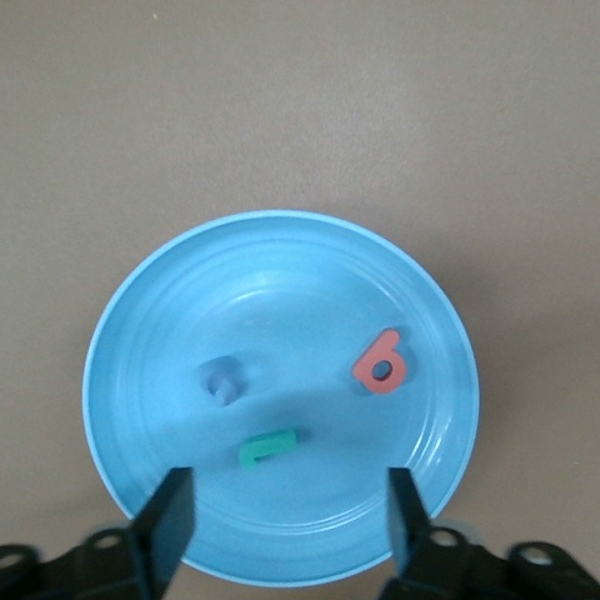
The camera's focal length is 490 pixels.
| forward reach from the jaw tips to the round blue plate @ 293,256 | 0.091 m. |
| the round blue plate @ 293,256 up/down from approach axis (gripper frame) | Up by 0.079 m. |
